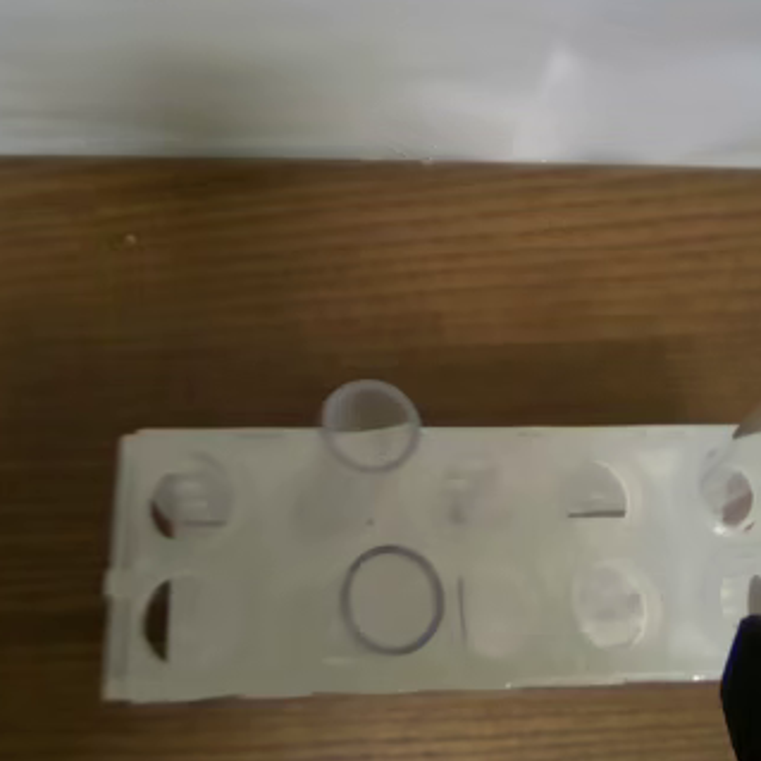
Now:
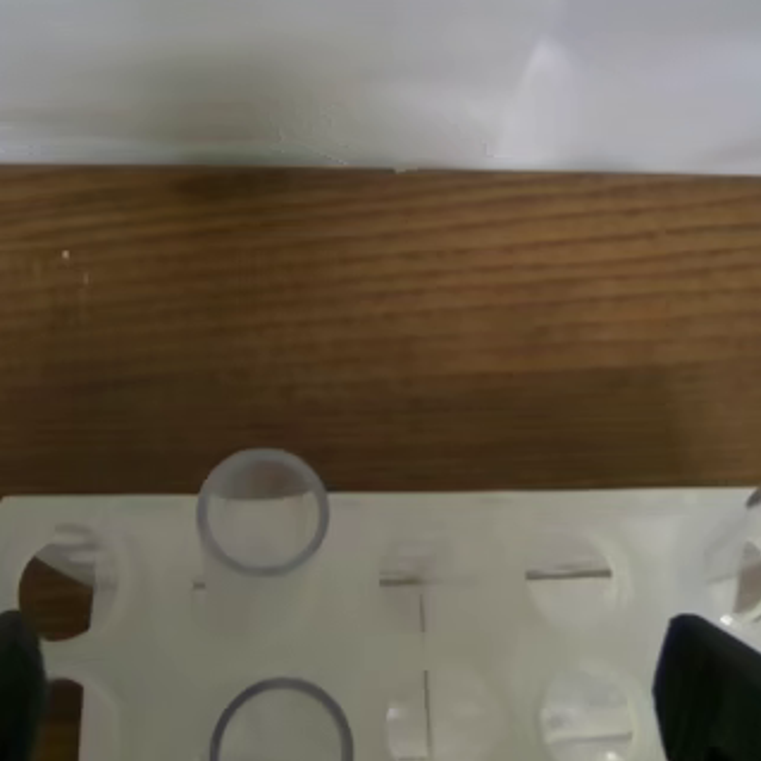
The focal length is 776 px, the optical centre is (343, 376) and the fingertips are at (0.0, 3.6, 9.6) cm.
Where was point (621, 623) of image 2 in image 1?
[634, 532]
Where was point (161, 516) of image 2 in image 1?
[266, 445]
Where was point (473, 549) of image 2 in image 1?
[512, 476]
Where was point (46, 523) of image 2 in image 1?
[176, 451]
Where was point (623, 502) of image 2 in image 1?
[635, 435]
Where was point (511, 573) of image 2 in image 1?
[544, 496]
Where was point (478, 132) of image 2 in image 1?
[496, 129]
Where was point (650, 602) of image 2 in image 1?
[657, 517]
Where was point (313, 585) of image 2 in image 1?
[401, 488]
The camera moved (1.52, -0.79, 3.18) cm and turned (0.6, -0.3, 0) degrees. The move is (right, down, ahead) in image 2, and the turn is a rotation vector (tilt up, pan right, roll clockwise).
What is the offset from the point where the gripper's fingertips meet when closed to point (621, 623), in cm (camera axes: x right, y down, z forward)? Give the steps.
Match in image 1: (634, 532)
Lens distortion: small
Without the rotation = (634, 532) rotated by (-0.6, 0.3, 0) degrees = (639, 541)
Disparity in y = 541 - 623 = -82 px
Pixels from centre = 541 - 376 = 165 px
Depth = (focal length * move down - pixels from centre * move ahead) / disparity = (776 * (-0.79) - 165 * 3.18) / (-82) = (-613.04 - 524.7) / (-82) = -1137.74 / (-82) = 13.9 cm
Right of the camera = (x - centre x) * depth / focal length = (621 - 343) * 13.9 / 776 = 5.0 cm
Down from the camera = (y - centre y) * depth / focal length = (623 - 376) * 13.9 / 776 = 4.4 cm
Offset = (right, down, depth) - fingertips = (5.0, 4.4, 13.9) - (0.0, 3.6, 9.6) = (5.0, 0.8, 4.3) cm
Between the fingers? no
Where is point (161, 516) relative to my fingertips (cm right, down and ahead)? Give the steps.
Match in image 1: (266, 445)
Lens distortion: small
Without the rotation = (266, 445) rotated by (-0.6, 0.3, 0) degrees = (270, 453)
Disparity in x = 270 - 161 = 109 px
Pixels from centre = 270 - 343 = -73 px
Depth = (focal length * move right - pixels from centre * move ahead) / disparity = (776 * 1.52 - (-73) * 3.18) / 109 = (1179.52 - (-232.14)) / 109 = 1411.66 / 109 = 13.0 cm
Right of the camera = (x - centre x) * depth / focal length = (161 - 343) * 13.0 / 776 = -3.0 cm
Down from the camera = (y - centre y) * depth / focal length = (516 - 376) * 13.0 / 776 = 2.3 cm
Offset = (right, down, depth) - fingertips = (-3.0, 2.3, 13.0) - (0.0, 3.6, 9.6) = (-3.0, -1.3, 3.4) cm
Between the fingers? no
